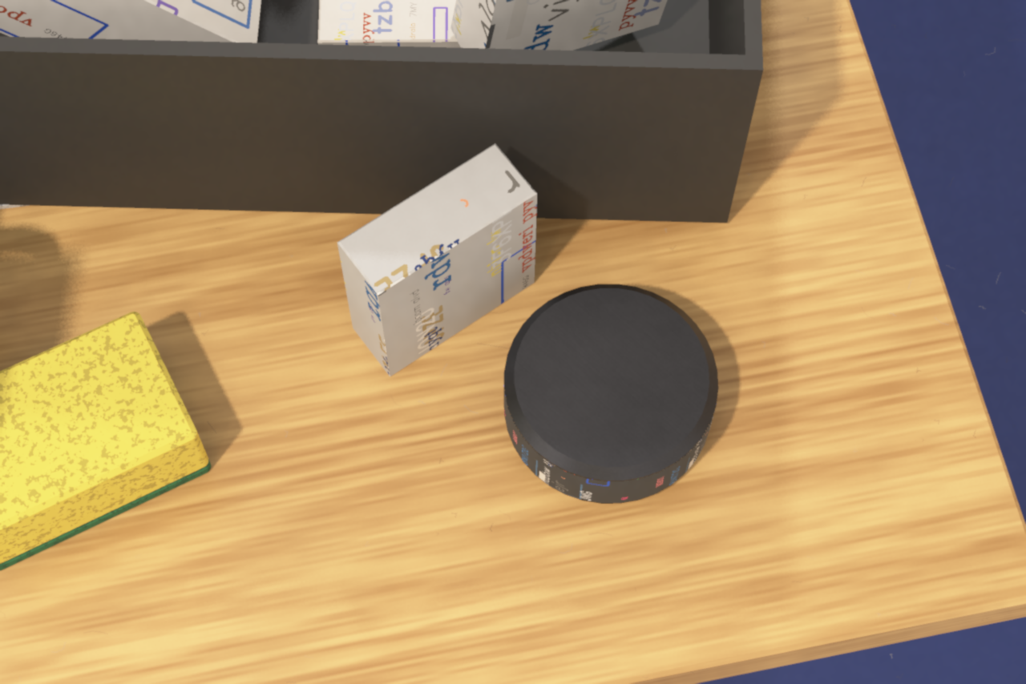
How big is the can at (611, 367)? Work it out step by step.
Actual size ≈ 8.8 cm
Edges: (611, 283), (611, 503)
Size in the image = 503 - 283 = 220 px
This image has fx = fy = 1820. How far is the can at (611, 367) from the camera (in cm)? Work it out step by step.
Distance = focal length * actual size / size in the image = 1820 * 8.8 / 220 = 72.8 cm
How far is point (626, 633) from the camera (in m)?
0.710
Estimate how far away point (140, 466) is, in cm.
69.9
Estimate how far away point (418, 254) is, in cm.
68.9
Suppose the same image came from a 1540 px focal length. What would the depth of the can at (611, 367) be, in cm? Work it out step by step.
Distance = focal length * actual size / size in the image = 1540 * 8.8 / 220 = 61.6 cm
